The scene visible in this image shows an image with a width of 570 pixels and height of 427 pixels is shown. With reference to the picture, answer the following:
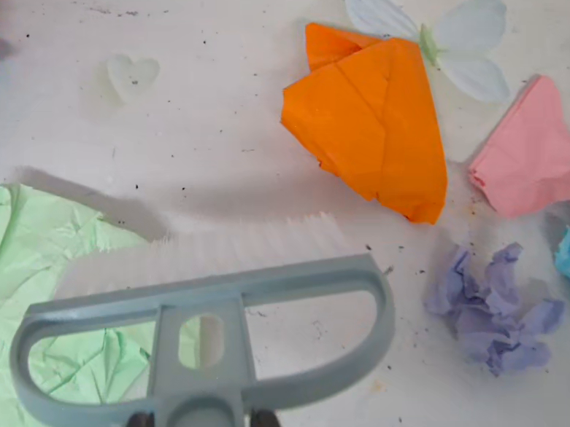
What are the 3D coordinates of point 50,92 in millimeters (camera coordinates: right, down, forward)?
(-144, -69, 277)

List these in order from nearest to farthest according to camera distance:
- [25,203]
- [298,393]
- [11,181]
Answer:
1. [298,393]
2. [25,203]
3. [11,181]

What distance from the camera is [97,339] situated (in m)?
0.22

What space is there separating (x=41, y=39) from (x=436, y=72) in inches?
9.86

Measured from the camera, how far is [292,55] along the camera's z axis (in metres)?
0.31

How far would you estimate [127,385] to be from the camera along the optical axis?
0.733 feet

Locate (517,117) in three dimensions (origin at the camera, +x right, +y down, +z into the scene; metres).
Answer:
(0.130, -0.053, 0.303)

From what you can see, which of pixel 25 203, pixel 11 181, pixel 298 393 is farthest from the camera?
pixel 11 181

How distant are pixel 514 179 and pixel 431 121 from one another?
0.05m

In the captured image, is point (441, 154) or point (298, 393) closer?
point (298, 393)

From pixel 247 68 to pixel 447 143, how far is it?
0.12 meters

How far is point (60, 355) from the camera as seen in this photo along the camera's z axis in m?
0.21

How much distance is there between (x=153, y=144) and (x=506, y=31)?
23.3cm

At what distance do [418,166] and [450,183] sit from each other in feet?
0.09

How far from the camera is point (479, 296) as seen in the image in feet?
0.80

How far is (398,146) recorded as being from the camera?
0.875ft

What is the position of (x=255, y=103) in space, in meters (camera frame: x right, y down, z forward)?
(-0.019, -0.061, 0.291)

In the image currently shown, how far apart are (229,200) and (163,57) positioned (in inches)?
3.96

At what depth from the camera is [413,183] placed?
0.877 feet

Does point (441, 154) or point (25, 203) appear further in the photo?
point (441, 154)

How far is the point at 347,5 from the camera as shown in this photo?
0.33 metres

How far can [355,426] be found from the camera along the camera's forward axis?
0.779 ft
